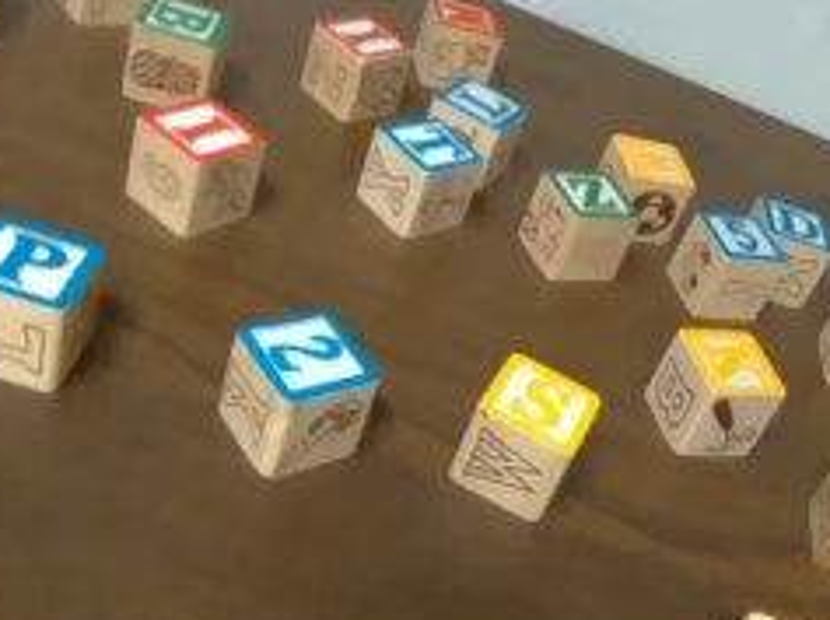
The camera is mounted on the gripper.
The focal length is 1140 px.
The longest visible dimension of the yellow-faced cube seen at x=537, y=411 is 4.2 cm.
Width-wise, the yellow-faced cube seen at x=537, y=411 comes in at 2.8 cm.
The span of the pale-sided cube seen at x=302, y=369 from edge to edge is 4.4 cm.
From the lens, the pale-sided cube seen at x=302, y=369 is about 29.8 cm away.
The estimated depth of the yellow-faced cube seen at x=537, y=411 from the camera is 31.9 cm.
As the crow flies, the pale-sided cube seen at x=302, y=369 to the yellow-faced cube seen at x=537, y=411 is 6.6 cm.
